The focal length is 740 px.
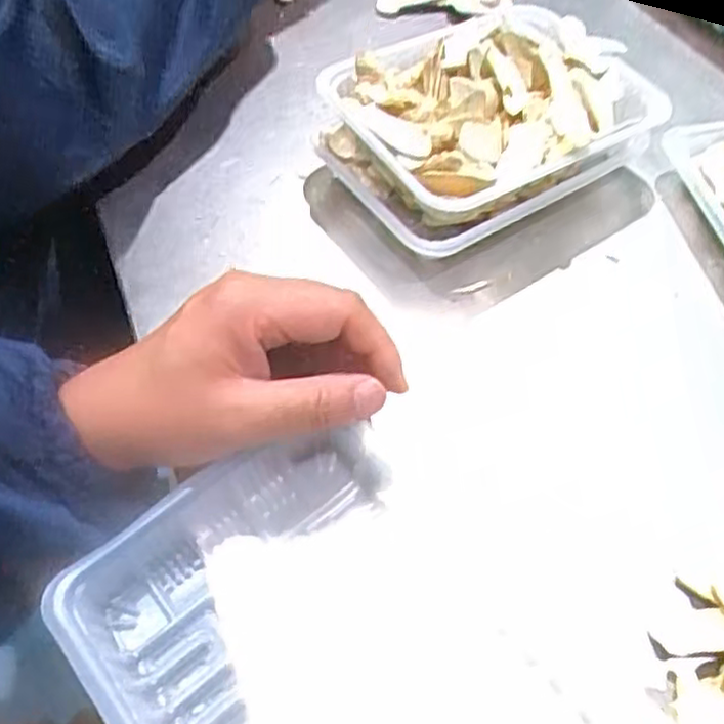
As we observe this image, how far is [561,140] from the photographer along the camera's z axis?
397mm

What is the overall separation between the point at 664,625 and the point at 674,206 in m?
0.237

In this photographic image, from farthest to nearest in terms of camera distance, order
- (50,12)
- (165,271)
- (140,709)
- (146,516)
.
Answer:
(165,271)
(50,12)
(146,516)
(140,709)

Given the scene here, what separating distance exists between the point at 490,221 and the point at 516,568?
0.591ft

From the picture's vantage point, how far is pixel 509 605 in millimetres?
296

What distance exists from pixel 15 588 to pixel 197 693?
92 mm

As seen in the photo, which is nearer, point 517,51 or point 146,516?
point 146,516

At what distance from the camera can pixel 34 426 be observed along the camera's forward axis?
0.296 meters

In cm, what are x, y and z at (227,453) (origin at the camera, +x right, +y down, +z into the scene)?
(-5.5, 3.8, 30.6)

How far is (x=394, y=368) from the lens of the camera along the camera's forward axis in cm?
31.2

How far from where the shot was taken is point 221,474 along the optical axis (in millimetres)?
310

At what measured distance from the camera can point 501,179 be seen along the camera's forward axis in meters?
0.376

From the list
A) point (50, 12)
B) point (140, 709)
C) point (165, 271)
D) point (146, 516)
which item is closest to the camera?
point (140, 709)

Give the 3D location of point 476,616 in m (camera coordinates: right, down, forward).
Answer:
(0.046, 0.102, 0.297)

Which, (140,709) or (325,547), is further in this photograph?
(325,547)

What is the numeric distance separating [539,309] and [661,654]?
0.174m

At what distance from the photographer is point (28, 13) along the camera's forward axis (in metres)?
0.340

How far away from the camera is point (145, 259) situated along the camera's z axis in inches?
16.11

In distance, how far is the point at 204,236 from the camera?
0.418 meters

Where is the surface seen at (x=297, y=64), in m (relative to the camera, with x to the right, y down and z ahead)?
(-0.044, -0.205, 0.512)

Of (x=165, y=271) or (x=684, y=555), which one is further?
(x=165, y=271)

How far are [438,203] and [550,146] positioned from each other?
0.077 meters

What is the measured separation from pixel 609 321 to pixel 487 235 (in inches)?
3.02
